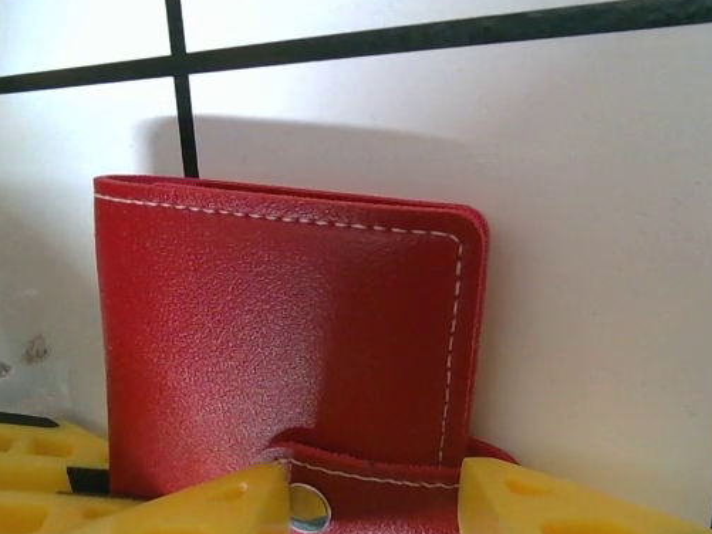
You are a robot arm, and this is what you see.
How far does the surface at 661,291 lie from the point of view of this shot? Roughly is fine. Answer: 8 cm
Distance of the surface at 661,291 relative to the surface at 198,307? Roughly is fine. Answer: 7 cm
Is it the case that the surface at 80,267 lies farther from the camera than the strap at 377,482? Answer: yep
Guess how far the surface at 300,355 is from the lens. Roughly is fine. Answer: 9 cm
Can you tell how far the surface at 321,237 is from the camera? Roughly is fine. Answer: 9 cm
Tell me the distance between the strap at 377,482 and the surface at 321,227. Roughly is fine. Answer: 4 cm
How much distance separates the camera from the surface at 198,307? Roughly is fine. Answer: 10 cm
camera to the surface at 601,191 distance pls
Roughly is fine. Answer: 8 cm
